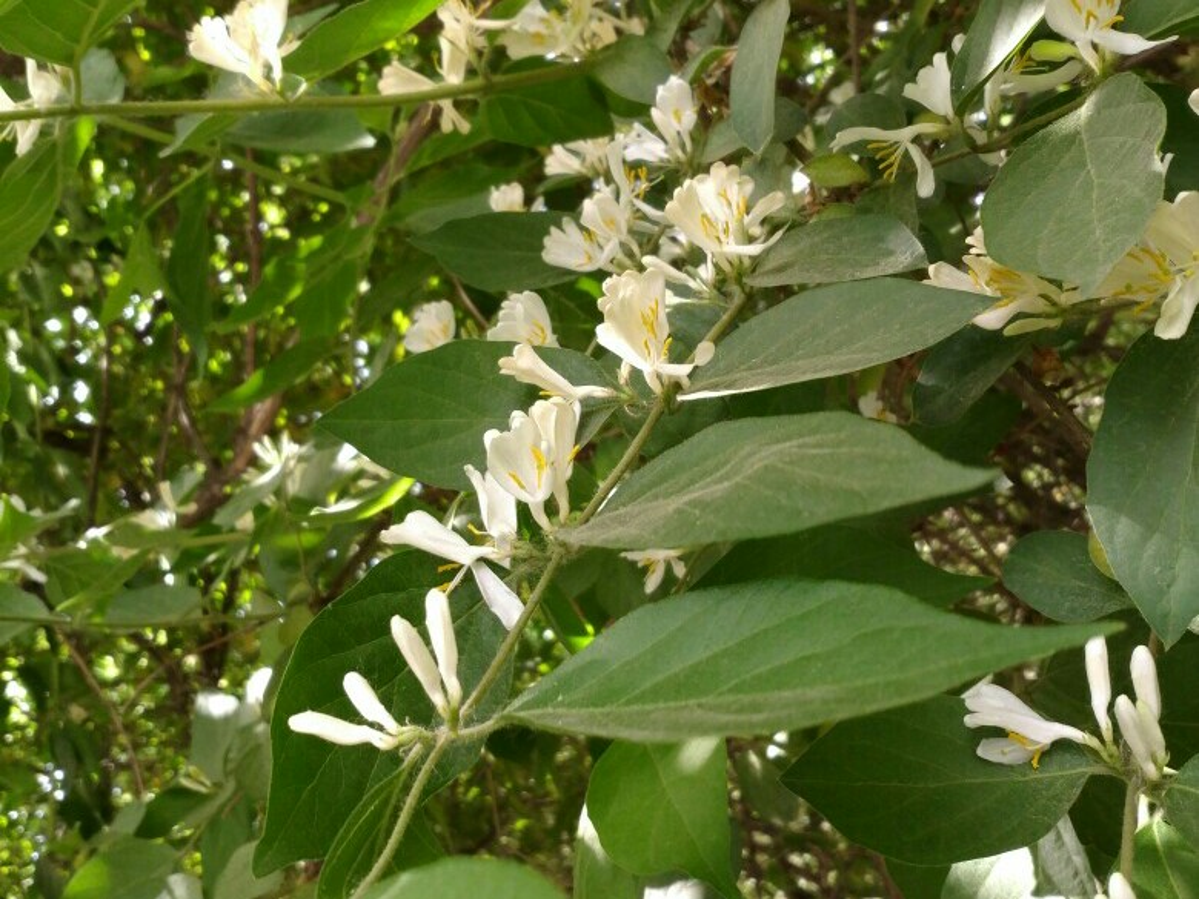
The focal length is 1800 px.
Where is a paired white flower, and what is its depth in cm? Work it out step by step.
Pixel: (1007, 291)
Edges: (929, 266), (1061, 315)
Size in pixels = sqrt((1061 - 929)^2 + (315 - 266)^2) = 141 px
Real size ≈ 2.1 cm
Depth = focal length * real size / size in pixels = 1800 * 2.1 / 141 = 26.8 cm
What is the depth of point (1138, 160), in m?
0.239
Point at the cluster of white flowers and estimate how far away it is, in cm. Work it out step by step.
Pixel: (1050, 732)
Edges: (966, 724), (1161, 715)
Size in pixels = sqrt((1161 - 966)^2 + (724 - 715)^2) = 195 px
Real size ≈ 2.7 cm
Depth = focal length * real size / size in pixels = 1800 * 2.7 / 195 = 24.9 cm
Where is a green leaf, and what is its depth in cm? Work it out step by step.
Pixel: (773, 660)
Edges: (506, 710), (1110, 627)
Size in pixels = sqrt((1110 - 506)^2 + (710 - 627)^2) = 610 px
Real size ≈ 6.6 cm
Depth = focal length * real size / size in pixels = 1800 * 6.6 / 610 = 19.5 cm
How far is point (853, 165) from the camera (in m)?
0.298
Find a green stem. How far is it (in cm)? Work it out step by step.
Pixel: (1129, 829)
Edges: (1125, 876), (1133, 778)
Size in pixels = sqrt((1133 - 1125)^2 + (876 - 778)^2) = 98 px
Real size ≈ 1.3 cm
Depth = focal length * real size / size in pixels = 1800 * 1.3 / 98 = 23.9 cm
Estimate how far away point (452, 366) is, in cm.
28.3
